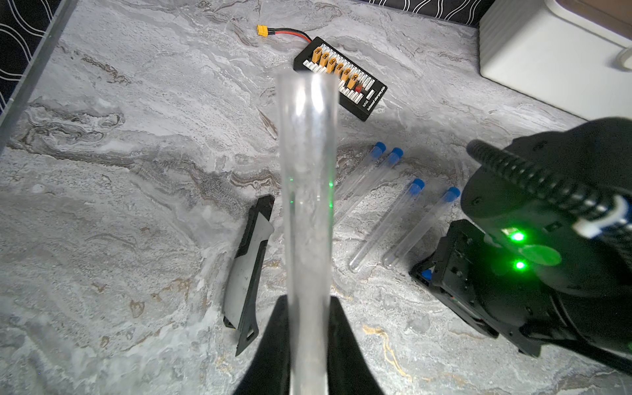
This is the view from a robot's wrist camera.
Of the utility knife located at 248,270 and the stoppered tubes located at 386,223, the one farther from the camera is the stoppered tubes.
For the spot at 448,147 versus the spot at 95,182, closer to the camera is the spot at 95,182.
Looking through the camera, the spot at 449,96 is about 40.8 cm away.
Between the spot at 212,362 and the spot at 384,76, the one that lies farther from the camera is the spot at 384,76.
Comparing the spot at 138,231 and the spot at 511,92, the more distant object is the spot at 511,92.
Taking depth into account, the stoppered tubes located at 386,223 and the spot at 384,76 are 25.0 cm apart.
